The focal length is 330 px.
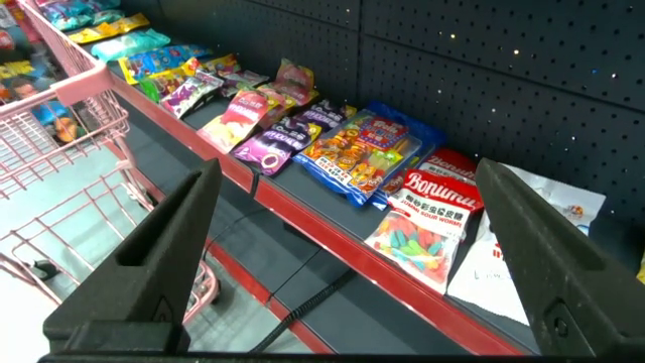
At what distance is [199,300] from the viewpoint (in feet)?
2.81

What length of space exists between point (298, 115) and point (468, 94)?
34.1cm

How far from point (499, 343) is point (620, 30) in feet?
1.32

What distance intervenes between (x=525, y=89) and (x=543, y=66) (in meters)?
0.04

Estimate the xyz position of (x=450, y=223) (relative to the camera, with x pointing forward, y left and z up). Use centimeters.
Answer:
(47.1, -18.0, -5.8)

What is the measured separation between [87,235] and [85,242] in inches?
1.15

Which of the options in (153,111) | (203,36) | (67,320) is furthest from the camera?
(203,36)

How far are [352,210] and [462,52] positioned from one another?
310mm

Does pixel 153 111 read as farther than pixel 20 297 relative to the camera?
No

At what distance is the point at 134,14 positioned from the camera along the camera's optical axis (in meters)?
1.26

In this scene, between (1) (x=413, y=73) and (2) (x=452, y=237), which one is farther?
(1) (x=413, y=73)

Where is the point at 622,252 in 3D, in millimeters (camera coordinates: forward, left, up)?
(483, -429, -101)

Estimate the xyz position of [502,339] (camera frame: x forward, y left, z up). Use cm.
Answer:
(40.3, -21.5, -18.9)

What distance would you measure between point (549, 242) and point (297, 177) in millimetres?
520

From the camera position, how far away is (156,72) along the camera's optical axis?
2.905ft

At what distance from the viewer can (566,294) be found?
0.08 m

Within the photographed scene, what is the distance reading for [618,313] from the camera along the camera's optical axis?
0.07 meters

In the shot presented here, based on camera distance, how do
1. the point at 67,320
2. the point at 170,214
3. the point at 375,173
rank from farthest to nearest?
the point at 375,173, the point at 170,214, the point at 67,320

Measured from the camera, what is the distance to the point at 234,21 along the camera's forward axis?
890 millimetres

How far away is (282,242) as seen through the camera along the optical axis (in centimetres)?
99.0

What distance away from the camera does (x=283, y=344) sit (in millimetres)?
882

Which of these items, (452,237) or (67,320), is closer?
(67,320)

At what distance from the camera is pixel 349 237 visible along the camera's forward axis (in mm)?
505
